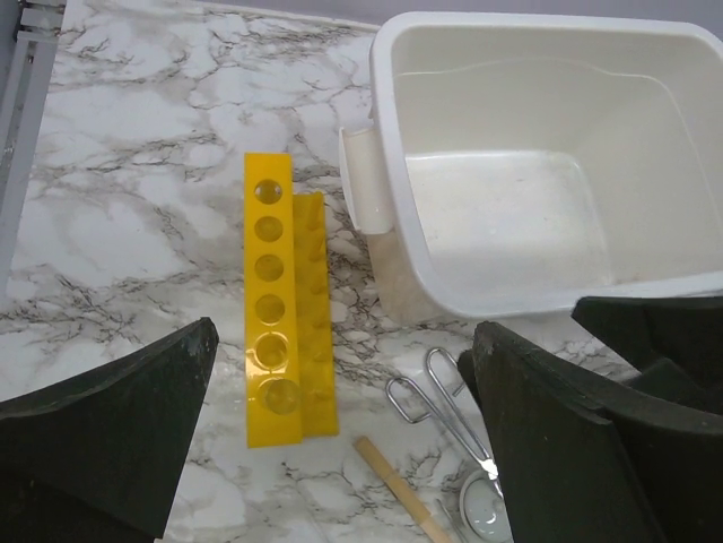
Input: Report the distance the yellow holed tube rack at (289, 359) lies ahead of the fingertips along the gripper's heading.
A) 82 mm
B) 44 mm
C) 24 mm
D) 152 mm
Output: A
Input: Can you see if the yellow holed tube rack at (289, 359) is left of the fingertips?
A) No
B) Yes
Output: B
